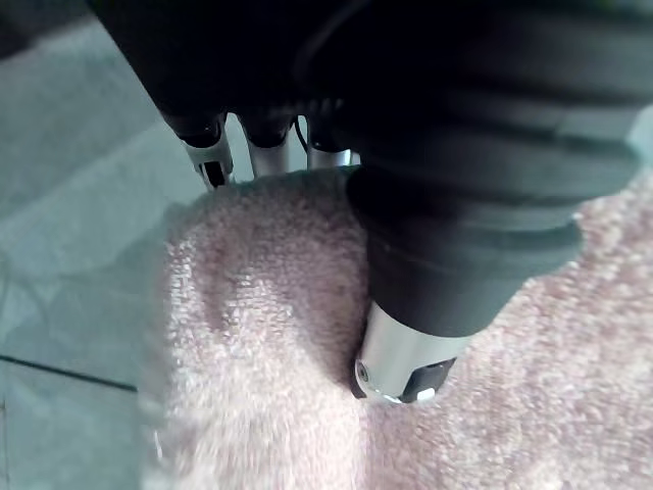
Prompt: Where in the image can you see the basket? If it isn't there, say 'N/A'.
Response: N/A

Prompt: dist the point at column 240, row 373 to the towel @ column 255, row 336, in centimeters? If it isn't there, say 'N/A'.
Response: approximately 1.4 centimeters

